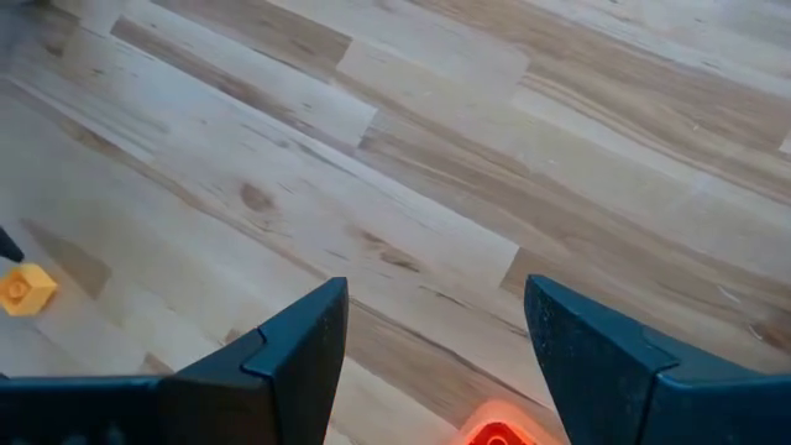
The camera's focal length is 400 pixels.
Measured only along the gripper's pointing direction, how far away from the fingertips is the orange block located at <29, 288>? Round it. Write numbers in words. -> Nineteen centimetres.
does the gripper need to shift left to line up with the orange block located at <29, 288> -> Yes.
